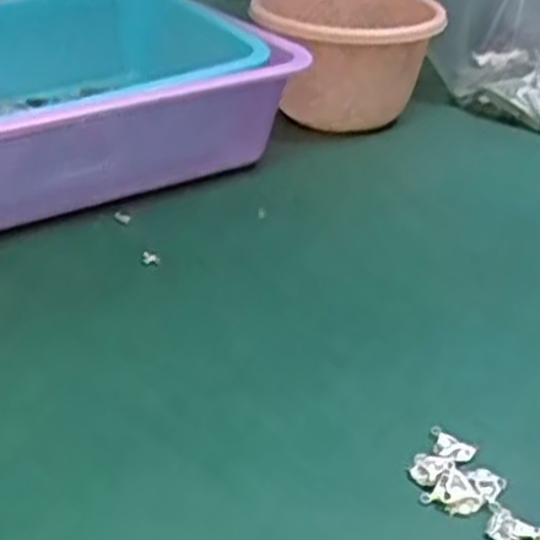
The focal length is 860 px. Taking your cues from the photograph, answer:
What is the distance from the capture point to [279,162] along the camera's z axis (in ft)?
2.171

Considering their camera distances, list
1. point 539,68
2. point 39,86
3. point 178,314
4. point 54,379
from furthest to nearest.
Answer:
point 539,68 > point 39,86 > point 178,314 > point 54,379

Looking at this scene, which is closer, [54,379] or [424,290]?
[54,379]

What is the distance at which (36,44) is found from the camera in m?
0.663

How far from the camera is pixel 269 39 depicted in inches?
24.46

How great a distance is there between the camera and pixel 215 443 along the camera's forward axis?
38.2cm

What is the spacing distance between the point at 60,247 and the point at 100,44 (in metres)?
0.229

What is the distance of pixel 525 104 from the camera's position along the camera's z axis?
0.741 meters

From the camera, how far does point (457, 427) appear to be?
0.399 meters

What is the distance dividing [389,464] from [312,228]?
21.6 centimetres

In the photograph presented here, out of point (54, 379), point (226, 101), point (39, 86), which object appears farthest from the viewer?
point (39, 86)

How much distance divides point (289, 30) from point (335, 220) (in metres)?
0.183

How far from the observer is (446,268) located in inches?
20.67

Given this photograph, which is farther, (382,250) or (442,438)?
(382,250)

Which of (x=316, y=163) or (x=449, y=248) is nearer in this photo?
(x=449, y=248)

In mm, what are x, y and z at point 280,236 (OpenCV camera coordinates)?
(7, -21, 557)

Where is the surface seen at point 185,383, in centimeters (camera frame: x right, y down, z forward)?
(-4.1, 5.5, 41.7)

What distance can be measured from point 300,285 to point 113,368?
0.129 m

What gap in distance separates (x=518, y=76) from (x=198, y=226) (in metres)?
0.344

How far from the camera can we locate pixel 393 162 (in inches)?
25.38

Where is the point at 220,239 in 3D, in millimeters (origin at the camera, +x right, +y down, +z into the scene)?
(-32, -19, 558)

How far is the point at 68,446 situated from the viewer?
37.7 cm

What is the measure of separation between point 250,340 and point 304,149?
10.69 inches
